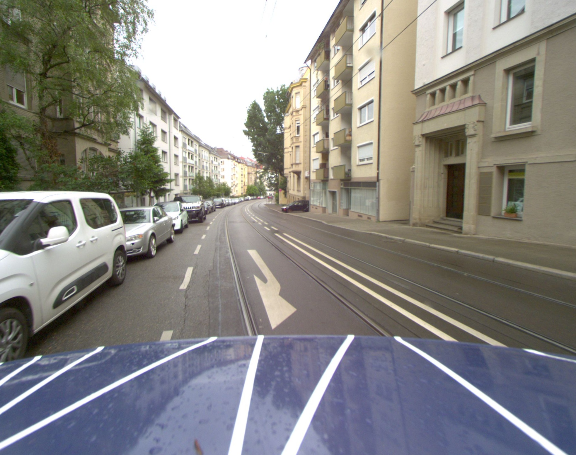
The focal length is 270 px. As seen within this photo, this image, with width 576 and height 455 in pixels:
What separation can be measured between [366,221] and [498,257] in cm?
1032

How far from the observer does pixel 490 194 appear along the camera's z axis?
32.4ft

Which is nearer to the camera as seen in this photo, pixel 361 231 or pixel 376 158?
pixel 361 231

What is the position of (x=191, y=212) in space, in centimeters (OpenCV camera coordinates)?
(-637, -97, 1683)

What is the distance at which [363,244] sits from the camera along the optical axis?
32.7ft

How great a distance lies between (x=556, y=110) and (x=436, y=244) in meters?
4.87

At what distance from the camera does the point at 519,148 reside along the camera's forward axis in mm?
8962

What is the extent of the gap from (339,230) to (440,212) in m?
4.49

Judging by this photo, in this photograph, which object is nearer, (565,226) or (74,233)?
(74,233)

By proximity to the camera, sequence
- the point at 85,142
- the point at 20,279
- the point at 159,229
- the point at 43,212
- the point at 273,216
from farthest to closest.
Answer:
the point at 273,216 > the point at 85,142 > the point at 159,229 > the point at 43,212 > the point at 20,279

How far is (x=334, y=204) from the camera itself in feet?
81.1

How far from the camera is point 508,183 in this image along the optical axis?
9676 millimetres

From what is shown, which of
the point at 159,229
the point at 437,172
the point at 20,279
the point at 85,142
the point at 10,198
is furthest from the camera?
the point at 85,142

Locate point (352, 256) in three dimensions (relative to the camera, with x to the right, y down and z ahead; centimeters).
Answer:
(180, 79, 801)

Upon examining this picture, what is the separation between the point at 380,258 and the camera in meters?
7.85

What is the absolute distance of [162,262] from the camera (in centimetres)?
715

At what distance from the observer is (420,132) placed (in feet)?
40.6

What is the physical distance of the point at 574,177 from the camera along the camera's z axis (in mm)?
7731

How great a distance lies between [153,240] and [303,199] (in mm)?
27309

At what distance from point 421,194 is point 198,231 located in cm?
1095

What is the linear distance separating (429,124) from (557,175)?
499 cm

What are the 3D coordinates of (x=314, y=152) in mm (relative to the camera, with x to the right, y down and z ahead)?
(2696, -8129, 28570)

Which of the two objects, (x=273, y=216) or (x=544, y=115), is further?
(x=273, y=216)
